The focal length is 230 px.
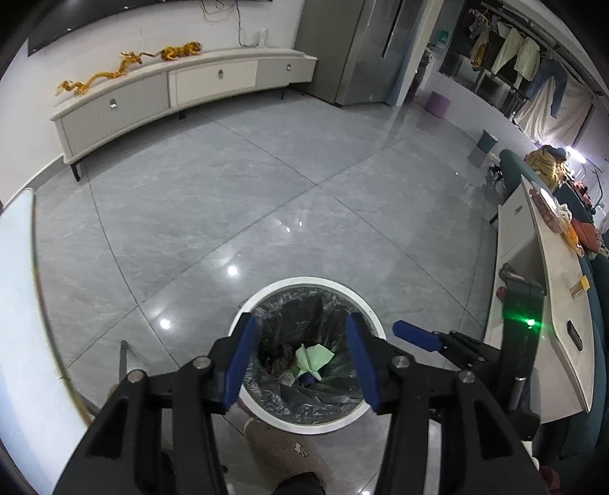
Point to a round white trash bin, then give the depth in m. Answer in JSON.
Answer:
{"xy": [305, 284], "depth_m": 0.373}

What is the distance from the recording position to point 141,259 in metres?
0.605

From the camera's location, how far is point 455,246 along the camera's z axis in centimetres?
92.7

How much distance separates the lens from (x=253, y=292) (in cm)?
62.8

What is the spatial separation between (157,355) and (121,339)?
0.410ft

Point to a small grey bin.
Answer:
(487, 141)

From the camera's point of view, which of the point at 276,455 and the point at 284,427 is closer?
the point at 284,427

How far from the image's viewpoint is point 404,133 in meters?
1.608

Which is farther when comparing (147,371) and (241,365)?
(147,371)

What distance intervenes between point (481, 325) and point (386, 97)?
7.660 feet

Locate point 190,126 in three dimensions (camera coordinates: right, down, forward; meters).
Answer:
(-0.632, -0.743, 1.071)

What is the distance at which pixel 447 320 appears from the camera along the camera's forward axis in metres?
0.693

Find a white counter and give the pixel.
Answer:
[552,274]

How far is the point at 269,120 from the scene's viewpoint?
4.060 ft

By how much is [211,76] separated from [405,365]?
147.8 cm

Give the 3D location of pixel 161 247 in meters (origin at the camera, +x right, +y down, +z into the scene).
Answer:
(-0.440, -0.030, 0.644)

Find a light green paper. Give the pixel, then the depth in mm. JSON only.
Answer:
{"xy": [314, 356], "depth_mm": 395}

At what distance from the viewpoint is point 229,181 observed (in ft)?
2.816

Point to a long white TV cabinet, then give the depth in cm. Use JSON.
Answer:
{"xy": [183, 91], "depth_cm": 90.6}

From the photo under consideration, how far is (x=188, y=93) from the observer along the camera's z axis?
94.1cm

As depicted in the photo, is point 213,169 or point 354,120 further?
point 354,120

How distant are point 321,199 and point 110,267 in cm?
80.8
